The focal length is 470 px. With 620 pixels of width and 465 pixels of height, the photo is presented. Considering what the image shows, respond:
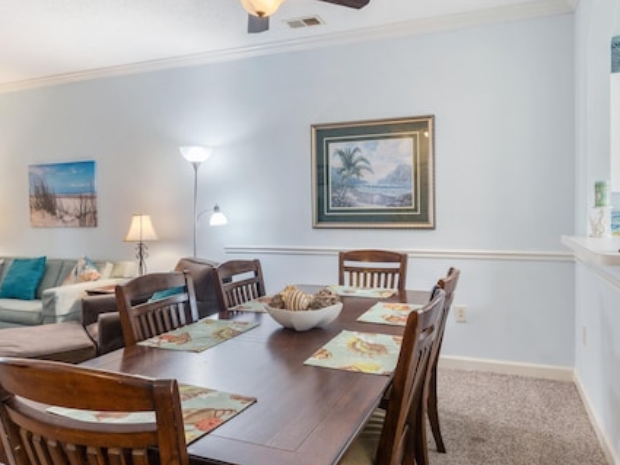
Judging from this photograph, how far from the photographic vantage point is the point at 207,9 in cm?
320

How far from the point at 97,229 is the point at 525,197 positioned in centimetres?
406

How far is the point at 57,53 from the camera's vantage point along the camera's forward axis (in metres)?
4.13

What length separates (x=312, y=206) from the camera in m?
3.89

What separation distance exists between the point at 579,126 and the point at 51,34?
12.9 ft

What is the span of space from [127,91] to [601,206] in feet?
13.7

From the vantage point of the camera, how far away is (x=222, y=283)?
241cm

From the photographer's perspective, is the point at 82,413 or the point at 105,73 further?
the point at 105,73

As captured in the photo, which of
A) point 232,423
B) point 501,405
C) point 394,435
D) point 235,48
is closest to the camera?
point 232,423

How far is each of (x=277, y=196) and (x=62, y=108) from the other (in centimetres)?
270

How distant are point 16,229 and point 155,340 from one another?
178 inches

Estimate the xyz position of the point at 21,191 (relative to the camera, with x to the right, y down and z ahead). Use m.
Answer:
(-3.21, -0.46, 5.24)

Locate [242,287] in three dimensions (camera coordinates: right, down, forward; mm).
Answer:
(-367, 301, 2582)

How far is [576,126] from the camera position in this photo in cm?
307

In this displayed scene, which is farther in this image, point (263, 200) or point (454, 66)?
point (263, 200)

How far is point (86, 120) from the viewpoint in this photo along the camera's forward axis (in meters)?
4.81

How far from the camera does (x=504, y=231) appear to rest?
3.35 meters

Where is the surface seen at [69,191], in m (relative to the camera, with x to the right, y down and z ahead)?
(-2.54, -0.43, 4.95)

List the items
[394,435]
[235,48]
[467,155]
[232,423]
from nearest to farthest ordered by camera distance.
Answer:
[232,423] < [394,435] < [467,155] < [235,48]

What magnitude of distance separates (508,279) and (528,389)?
75 cm

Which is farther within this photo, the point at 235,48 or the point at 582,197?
the point at 235,48

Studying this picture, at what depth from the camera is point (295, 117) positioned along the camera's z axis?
3918mm

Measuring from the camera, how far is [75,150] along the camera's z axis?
4.91 metres
